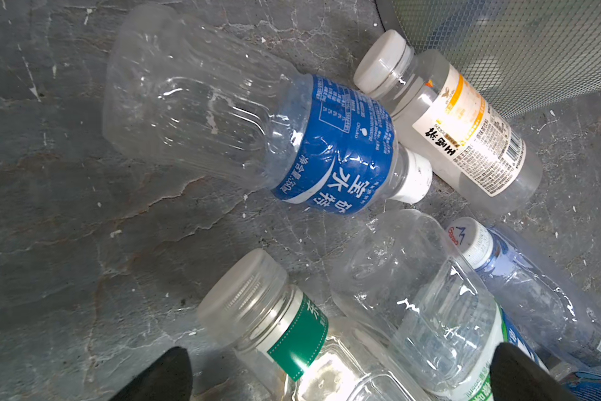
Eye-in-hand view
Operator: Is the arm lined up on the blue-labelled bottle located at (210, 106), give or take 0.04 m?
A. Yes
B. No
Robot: B
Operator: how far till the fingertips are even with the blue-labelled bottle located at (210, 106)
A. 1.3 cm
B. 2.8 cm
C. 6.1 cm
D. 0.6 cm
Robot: C
